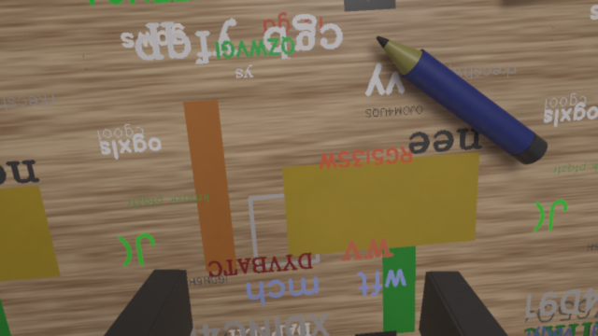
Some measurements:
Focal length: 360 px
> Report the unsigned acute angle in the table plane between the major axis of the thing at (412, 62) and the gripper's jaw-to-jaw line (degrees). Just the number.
33
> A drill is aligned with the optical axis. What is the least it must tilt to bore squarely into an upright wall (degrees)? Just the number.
77
